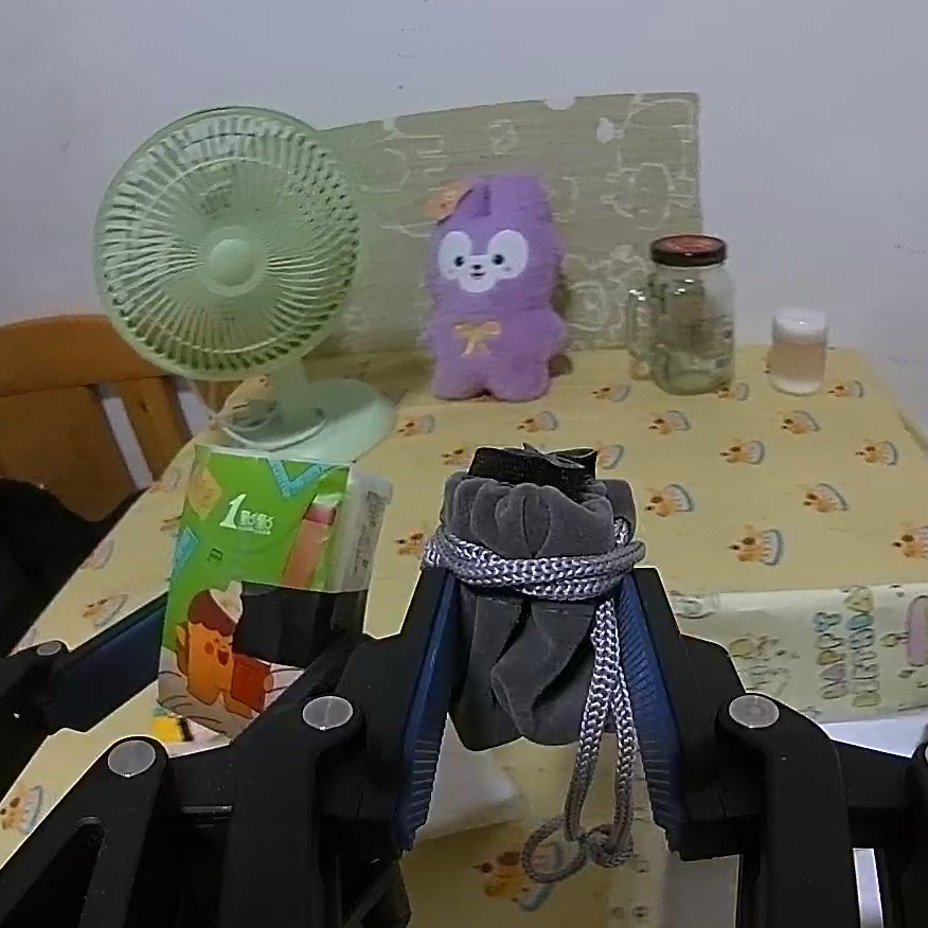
**Question:** Is a gripper opening of 7 centimeters wide enough to fit around the purple plush bunny near (492, 335)? Yes or no?
**Answer:** No.

**Question:** which direction does the green desk fan near (227, 234) need to be dragged to reach the purple plush bunny near (492, 335), right or left?
**Answer:** Right.

**Question:** In terms of the image's left and right, which way does the green desk fan near (227, 234) go to reach the cartoon-print box near (910, 650)?
**Answer:** Right.

**Question:** Looking at the picture, is the purple plush bunny near (492, 335) down or up from the cartoon-print box near (910, 650)? Just say which.
**Answer:** Up.

**Question:** Relative to the green desk fan near (227, 234), is the cartoon-print box near (910, 650) up or down in the image?
**Answer:** Down.

**Question:** Would a robot that picked up the purple plush bunny near (492, 335) and carried it to the green desk fan near (227, 234) need to move it farther from the camera or closer to the camera?
**Answer:** Closer.

**Question:** To reach the green desk fan near (227, 234), which is stationary, would the cartoon-print box near (910, 650) move closer to the camera or farther from the camera?
**Answer:** Farther.

